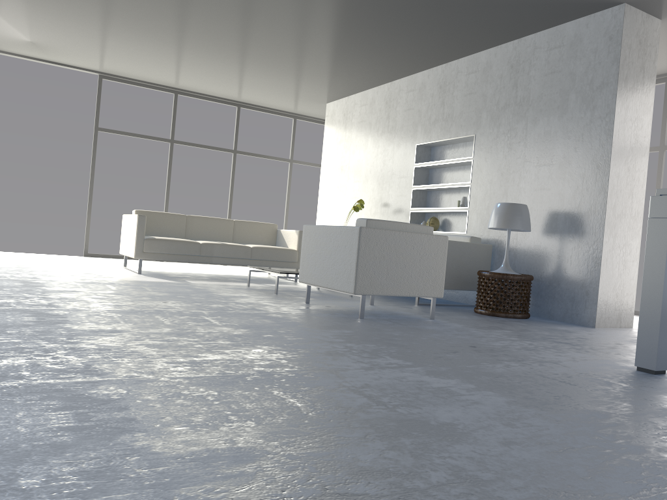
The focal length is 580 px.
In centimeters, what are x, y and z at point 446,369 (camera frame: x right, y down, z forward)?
(46, 48, 234)

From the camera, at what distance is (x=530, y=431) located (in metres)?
1.58

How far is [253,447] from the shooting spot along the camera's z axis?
1279mm

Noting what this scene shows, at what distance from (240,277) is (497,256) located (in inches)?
111

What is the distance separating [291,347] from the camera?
252cm

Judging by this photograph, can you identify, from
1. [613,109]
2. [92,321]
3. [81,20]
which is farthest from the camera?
[81,20]

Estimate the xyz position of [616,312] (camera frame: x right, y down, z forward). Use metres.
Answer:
(2.24, 0.50, 4.56)

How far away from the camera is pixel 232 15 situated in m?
5.35

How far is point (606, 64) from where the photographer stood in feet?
14.8

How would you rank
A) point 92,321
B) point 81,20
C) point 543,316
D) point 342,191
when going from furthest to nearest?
point 342,191
point 81,20
point 543,316
point 92,321

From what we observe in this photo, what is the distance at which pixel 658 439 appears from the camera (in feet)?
5.31

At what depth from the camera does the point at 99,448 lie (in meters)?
1.20

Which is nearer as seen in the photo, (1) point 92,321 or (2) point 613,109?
(1) point 92,321

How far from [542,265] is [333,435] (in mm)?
3936

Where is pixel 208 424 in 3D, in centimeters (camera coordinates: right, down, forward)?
(-30, 43, 141)

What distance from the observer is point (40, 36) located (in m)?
6.46

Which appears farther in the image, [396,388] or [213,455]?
[396,388]

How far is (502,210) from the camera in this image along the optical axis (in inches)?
185

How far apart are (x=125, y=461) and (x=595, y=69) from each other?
4.65 metres

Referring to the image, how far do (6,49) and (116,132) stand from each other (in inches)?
62.4

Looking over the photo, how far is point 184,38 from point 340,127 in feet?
8.54

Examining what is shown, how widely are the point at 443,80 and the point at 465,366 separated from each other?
4458mm

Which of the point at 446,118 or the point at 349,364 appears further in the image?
the point at 446,118
